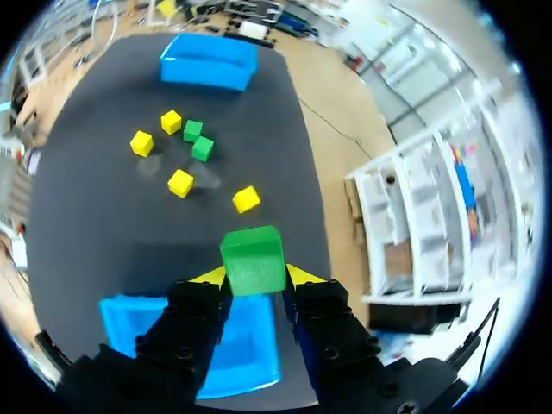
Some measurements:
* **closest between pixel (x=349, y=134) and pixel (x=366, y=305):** pixel (x=366, y=305)
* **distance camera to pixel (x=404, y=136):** 2.2 meters
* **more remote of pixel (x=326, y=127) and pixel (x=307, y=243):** pixel (x=326, y=127)
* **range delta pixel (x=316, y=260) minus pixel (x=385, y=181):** -0.8 meters
